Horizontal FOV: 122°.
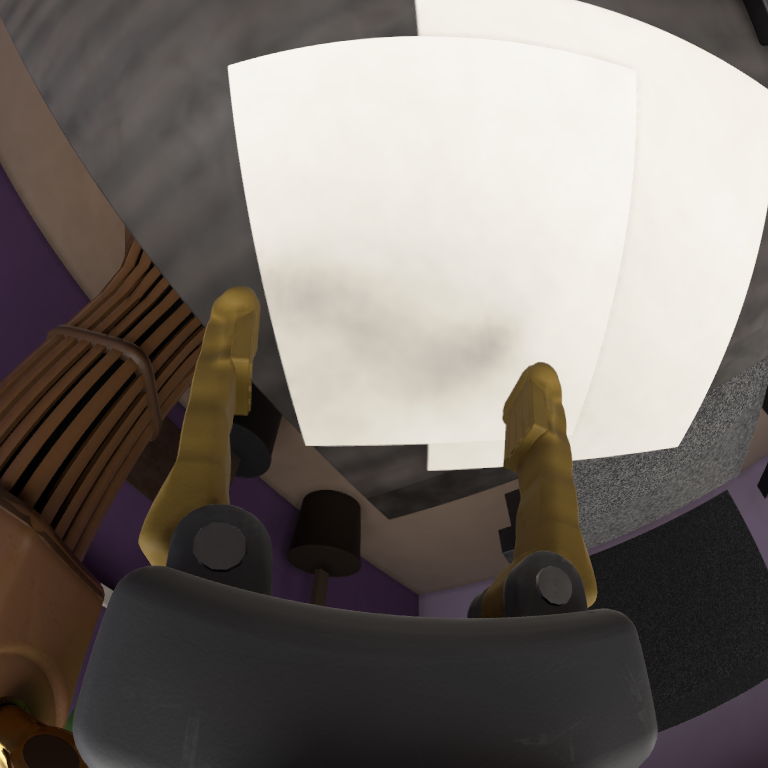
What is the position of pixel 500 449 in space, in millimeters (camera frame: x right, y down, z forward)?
(78, 44, 231)

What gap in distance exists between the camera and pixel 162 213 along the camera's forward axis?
14.4cm

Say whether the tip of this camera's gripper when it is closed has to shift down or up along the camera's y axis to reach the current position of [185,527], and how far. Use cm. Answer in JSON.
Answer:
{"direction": "down", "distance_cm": 3.6}

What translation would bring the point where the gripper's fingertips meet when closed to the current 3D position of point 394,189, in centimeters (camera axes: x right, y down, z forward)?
(0.1, -7.0, 0.1)

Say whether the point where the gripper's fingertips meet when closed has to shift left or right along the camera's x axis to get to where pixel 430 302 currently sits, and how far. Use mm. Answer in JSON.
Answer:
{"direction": "right", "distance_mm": 19}

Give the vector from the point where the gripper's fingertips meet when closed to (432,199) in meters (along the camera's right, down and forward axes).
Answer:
(0.017, -0.067, 0.003)

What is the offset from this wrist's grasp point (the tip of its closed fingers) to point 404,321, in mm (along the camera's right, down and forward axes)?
(7, -19, 39)

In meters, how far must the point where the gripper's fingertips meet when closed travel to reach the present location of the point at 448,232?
0.061

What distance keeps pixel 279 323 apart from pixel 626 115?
19.9cm

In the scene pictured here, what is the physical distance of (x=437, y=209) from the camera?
14.1cm

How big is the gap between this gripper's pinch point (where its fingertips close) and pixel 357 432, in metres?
0.098

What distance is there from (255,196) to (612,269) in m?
0.174

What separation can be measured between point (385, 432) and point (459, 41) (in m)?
0.210

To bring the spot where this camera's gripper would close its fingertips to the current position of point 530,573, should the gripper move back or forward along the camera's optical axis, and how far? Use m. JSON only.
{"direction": "back", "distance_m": 0.074}

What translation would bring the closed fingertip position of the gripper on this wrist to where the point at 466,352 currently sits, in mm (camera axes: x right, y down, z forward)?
(40, -5, 49)

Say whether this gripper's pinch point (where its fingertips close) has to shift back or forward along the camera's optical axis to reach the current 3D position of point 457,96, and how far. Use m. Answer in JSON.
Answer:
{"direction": "back", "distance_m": 0.025}

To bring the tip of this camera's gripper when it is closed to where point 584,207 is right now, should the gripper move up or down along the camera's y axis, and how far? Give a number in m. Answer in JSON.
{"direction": "up", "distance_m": 0.069}

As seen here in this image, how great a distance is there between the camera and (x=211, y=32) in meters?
0.091

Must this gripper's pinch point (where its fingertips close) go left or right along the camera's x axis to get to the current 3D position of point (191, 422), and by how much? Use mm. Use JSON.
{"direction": "left", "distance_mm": 46}

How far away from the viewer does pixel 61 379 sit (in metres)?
0.383
